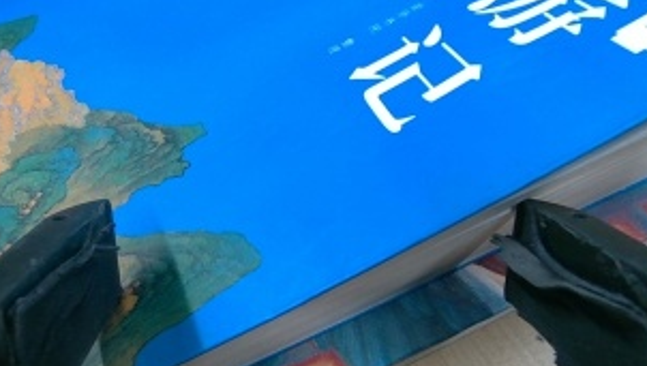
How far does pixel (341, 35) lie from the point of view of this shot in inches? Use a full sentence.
Pixel (341, 35) sits 4.7 inches from the camera.
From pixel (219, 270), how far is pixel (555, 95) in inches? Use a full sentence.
Measured in 3D, the distance from pixel (219, 270) to pixel (555, 95) is 3.0 inches.
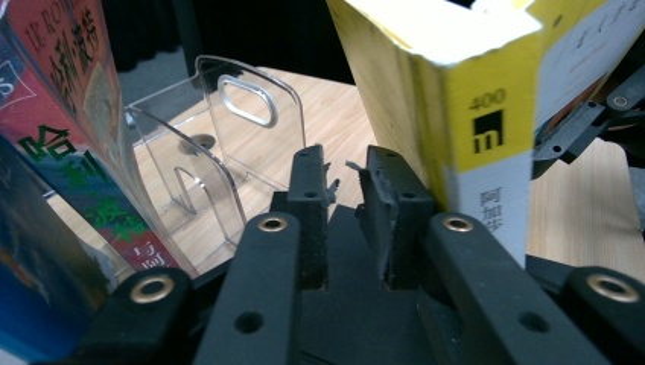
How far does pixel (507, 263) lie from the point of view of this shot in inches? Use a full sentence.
Pixel (507, 263) sits 2.5 inches from the camera.
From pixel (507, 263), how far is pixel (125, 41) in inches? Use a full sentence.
Measured in 3D, the distance from pixel (507, 263) to pixel (125, 41) is 103.3 inches.
